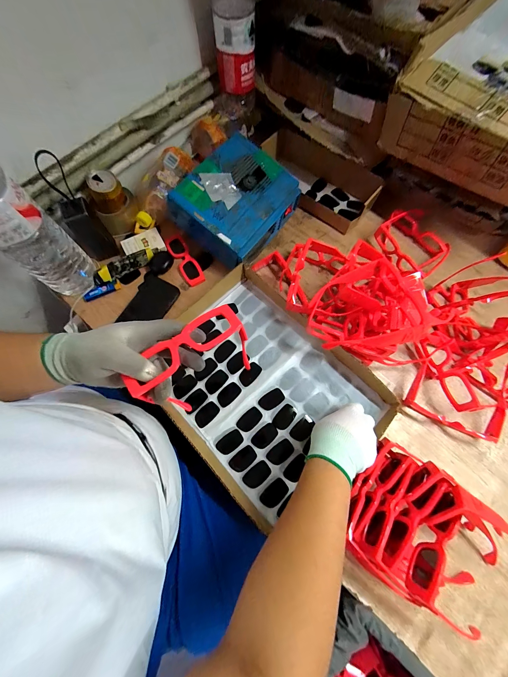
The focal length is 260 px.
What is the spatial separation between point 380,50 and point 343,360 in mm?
588

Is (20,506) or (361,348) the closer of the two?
(20,506)

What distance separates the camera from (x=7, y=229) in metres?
0.40

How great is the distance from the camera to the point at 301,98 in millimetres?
658

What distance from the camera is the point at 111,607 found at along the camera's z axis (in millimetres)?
206

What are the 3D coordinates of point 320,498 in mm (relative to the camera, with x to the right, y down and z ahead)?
(80, 193, 312)

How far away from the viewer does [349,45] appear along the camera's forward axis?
0.51m

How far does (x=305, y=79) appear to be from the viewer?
62.4cm

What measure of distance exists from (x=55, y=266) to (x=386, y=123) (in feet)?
2.31

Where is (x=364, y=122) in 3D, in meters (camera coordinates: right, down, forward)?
(0.254, -0.496, 0.597)

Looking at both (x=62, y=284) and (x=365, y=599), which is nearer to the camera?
(x=365, y=599)

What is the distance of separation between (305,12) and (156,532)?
3.038ft

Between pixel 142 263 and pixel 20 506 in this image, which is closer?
pixel 20 506

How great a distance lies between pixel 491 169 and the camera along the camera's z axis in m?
0.44

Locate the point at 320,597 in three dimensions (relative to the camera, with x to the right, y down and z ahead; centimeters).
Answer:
(6.4, 25.1, 25.1)

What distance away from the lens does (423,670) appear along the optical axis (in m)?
0.38

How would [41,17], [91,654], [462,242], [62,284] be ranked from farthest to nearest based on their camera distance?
[462,242] → [62,284] → [41,17] → [91,654]

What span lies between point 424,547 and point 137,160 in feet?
3.06

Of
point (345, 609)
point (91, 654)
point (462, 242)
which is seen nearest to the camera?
point (91, 654)

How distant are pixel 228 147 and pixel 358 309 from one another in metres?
0.43

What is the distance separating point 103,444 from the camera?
30.2 cm

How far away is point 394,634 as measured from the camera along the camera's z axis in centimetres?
39.5

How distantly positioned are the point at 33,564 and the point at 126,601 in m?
0.09
